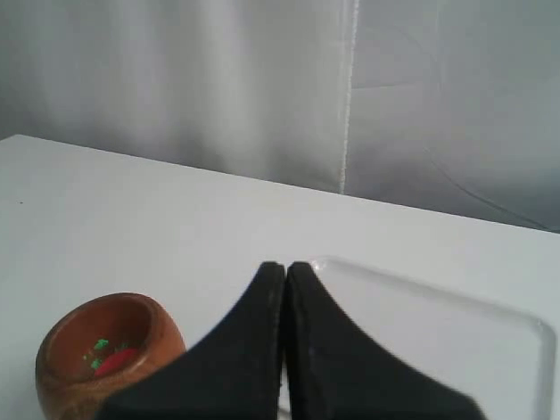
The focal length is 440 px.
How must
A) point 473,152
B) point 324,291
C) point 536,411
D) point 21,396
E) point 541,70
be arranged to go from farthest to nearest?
point 473,152 > point 541,70 > point 21,396 > point 536,411 > point 324,291

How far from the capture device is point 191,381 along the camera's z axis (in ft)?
0.203

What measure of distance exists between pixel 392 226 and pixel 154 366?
37.1cm

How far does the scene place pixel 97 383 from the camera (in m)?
0.285

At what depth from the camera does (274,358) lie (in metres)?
0.072

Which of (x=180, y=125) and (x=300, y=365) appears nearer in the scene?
(x=300, y=365)

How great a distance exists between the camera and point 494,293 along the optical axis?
18.43 inches

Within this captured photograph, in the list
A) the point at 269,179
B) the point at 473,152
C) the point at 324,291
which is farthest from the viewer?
the point at 269,179

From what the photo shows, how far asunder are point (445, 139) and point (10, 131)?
943 millimetres

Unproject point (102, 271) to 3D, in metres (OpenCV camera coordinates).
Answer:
(-0.221, 0.076, 0.552)

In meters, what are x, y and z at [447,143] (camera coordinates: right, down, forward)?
(0.236, -0.095, 0.621)

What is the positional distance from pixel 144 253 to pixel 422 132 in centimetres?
41.9

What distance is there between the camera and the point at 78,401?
0.279 meters

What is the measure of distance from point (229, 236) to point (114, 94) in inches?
16.73

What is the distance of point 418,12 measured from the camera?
1.815ft

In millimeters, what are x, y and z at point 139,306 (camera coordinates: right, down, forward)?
(-111, 76, 352)

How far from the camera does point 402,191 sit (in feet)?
2.258

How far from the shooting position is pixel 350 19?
1.931 ft

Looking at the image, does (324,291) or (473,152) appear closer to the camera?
(324,291)

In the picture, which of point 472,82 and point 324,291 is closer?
point 324,291

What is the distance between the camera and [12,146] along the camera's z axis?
3.105 feet

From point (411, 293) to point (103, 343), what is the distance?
0.307 meters

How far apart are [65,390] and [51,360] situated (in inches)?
1.07
